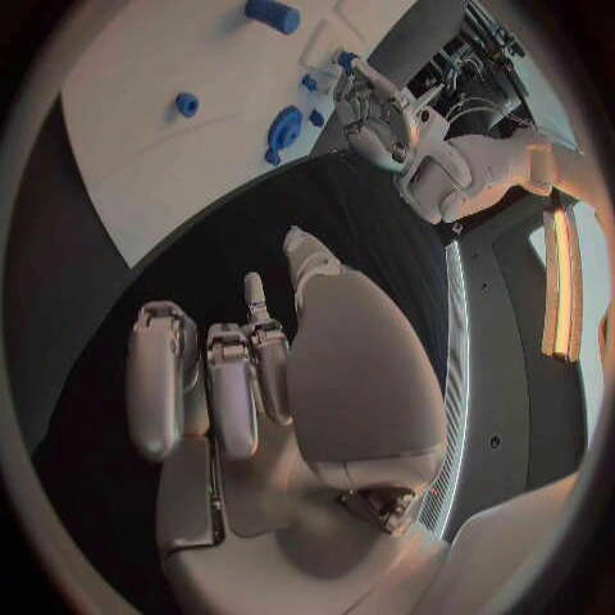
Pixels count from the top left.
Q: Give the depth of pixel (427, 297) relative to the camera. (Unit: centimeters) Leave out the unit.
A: 109.2
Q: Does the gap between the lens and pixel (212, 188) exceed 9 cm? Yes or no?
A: yes
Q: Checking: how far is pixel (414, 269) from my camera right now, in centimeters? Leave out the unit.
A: 109.4
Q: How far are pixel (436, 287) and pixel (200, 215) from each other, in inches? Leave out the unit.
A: 66.4
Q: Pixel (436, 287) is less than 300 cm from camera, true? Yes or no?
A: yes
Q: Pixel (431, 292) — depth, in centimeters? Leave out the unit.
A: 116.0
